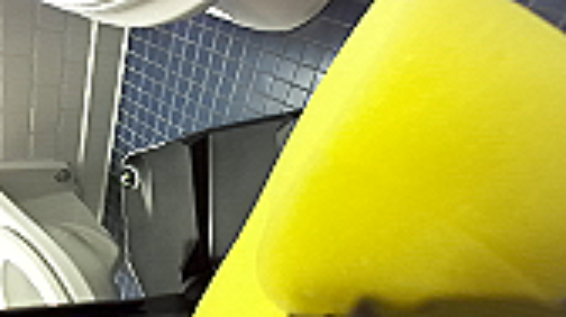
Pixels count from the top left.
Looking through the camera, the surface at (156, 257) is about 624mm away.
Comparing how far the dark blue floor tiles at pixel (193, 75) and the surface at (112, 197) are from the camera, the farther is the surface at (112, 197).
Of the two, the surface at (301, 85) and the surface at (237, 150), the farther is the surface at (301, 85).
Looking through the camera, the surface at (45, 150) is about 951mm away.
